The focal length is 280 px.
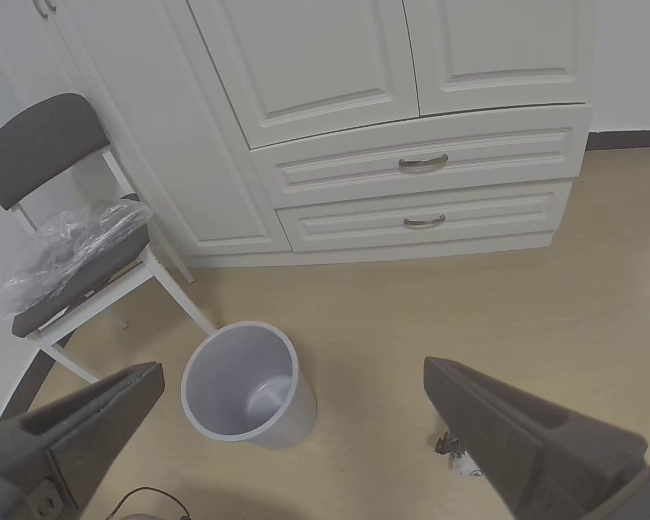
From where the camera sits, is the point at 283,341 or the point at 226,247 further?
the point at 226,247

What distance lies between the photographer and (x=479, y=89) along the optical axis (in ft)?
1.543

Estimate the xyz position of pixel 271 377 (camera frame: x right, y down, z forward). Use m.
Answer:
(-0.126, 0.293, 0.673)

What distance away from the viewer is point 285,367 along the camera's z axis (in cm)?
63.4

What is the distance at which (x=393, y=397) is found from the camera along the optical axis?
61.5 centimetres

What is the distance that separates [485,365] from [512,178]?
1.413 ft

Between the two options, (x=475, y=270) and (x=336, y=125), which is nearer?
(x=336, y=125)

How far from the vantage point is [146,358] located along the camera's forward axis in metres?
0.822

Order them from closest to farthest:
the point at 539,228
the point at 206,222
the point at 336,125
1. the point at 336,125
2. the point at 539,228
3. the point at 206,222

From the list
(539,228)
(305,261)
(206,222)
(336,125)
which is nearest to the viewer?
(336,125)

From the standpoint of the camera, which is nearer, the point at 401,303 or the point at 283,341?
the point at 283,341

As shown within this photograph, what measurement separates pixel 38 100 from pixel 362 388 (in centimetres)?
128.2

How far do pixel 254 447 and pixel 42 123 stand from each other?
993 millimetres

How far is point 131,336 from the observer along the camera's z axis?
0.889 metres

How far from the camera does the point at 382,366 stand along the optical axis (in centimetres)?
67.2

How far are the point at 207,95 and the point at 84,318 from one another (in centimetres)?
57.5

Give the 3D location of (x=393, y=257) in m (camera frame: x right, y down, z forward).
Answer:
(0.210, -0.006, 0.873)

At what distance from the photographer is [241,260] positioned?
0.992 meters

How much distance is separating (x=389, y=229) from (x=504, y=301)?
36.7cm

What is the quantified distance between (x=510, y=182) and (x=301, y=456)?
0.775 meters

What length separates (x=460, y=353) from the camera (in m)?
0.645

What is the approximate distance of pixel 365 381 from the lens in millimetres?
656

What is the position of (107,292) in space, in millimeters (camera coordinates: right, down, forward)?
(-454, 81, 494)
